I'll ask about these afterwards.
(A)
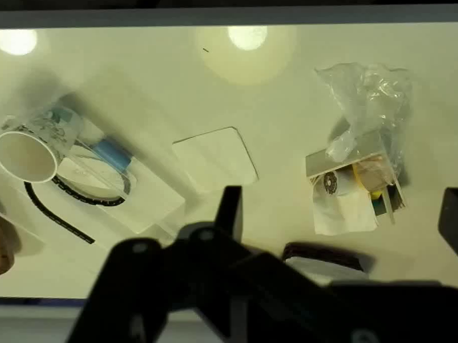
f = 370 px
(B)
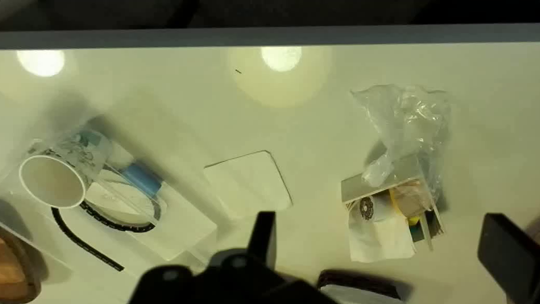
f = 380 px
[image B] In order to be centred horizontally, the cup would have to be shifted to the right.
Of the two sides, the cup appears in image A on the left.
